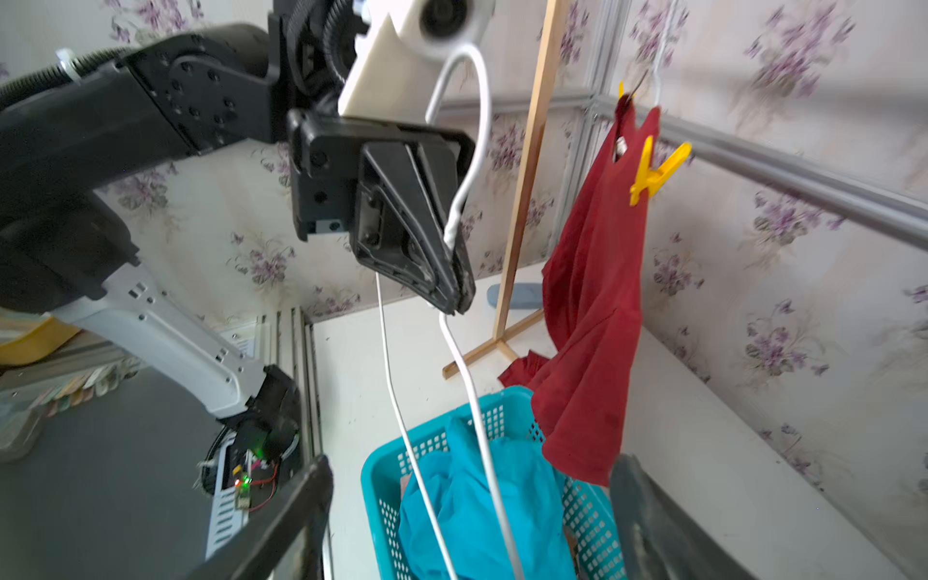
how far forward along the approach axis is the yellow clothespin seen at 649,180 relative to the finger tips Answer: 19.5 centimetres.
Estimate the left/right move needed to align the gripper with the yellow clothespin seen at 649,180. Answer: Right 13.6 centimetres.
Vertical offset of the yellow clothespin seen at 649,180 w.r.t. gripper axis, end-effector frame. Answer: Up 4.6 centimetres.
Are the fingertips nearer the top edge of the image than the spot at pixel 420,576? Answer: Yes.
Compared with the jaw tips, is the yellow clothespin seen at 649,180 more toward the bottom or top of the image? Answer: Top.
